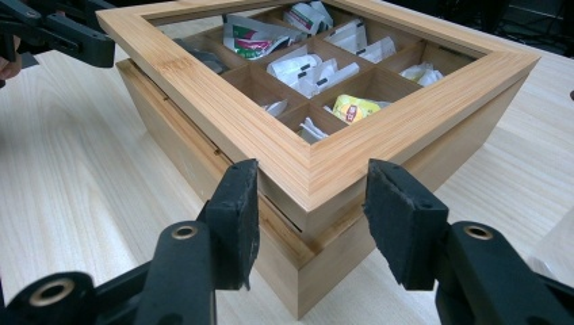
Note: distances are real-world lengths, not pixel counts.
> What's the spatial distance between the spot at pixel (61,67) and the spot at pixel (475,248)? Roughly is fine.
49cm.
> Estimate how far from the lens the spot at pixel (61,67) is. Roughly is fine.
39cm.
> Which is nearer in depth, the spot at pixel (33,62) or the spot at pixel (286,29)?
The spot at pixel (286,29).
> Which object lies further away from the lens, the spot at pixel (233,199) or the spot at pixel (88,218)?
The spot at pixel (88,218).
